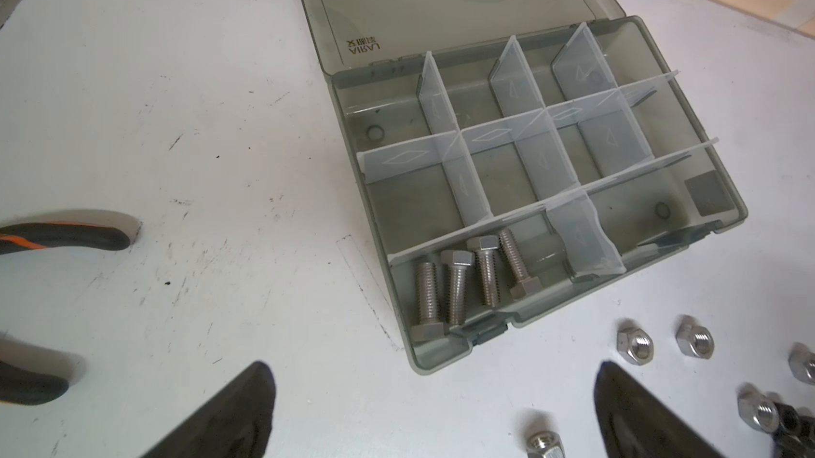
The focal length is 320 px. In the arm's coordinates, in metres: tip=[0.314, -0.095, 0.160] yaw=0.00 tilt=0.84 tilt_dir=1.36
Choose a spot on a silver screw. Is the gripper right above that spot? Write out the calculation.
Silver screw: at (528, 285)
Spot straight below the gripper: (387, 345)
Error right in the image: about 0.097 m
Error up in the image: about 0.038 m
Image right, in the arm's axes = (cos(yaw), sin(yaw)) = (cos(0.00), sin(0.00)) = (1.000, 0.000)
Image up, in the arm's axes = (-sin(yaw), cos(yaw)) = (0.000, 1.000)
Move = error right * image right + error up * image up = 0.097 * (1.000, 0.000) + 0.038 * (0.000, 1.000) = (0.097, 0.038) m
New position = tip + move = (0.314, -0.095) + (0.097, 0.038) = (0.411, -0.057) m
Length of the move = sqrt(0.097^2 + 0.038^2) = 0.104 m
Lined up (within 0.02 m)? 0.104 >= 0.02, so no
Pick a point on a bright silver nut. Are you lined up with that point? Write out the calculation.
Bright silver nut: at (695, 341)
Spot straight below the gripper: (387, 345)
Error right in the image: about 0.257 m
Error up in the image: about 0.000 m
Image right, in the arm's axes = (cos(yaw), sin(yaw)) = (cos(0.00), sin(0.00)) = (1.000, 0.000)
Image up, in the arm's axes = (-sin(yaw), cos(yaw)) = (0.000, 1.000)
Move = error right * image right + error up * image up = 0.257 * (1.000, 0.000) + 0.000 * (0.000, 1.000) = (0.257, 0.000) m
New position = tip + move = (0.314, -0.095) + (0.257, 0.000) = (0.571, -0.095) m
Length of the move = sqrt(0.257^2 + 0.000^2) = 0.257 m
Lined up (within 0.02 m)? 0.257 >= 0.02, so no
